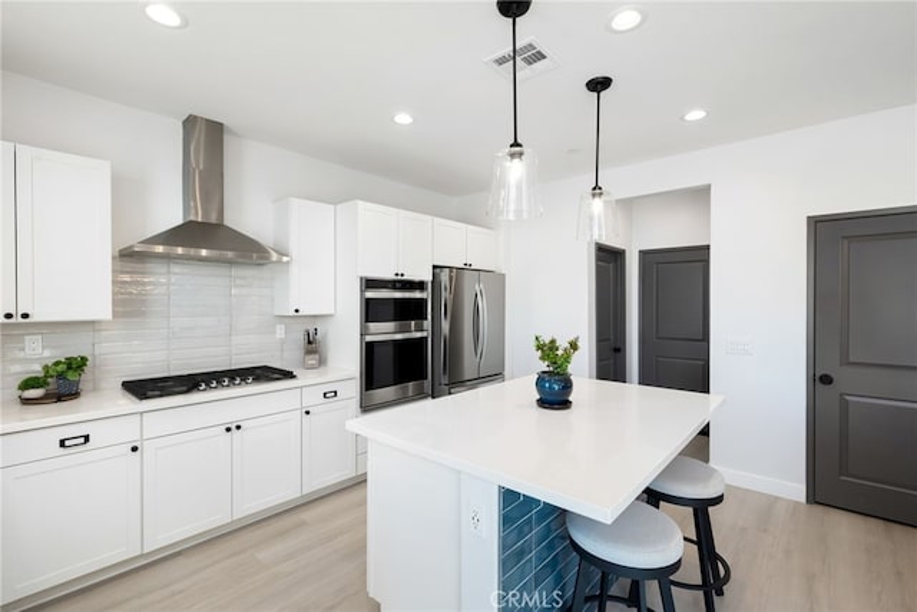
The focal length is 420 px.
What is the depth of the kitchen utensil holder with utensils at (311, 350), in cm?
346.9
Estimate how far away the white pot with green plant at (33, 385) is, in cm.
223.2
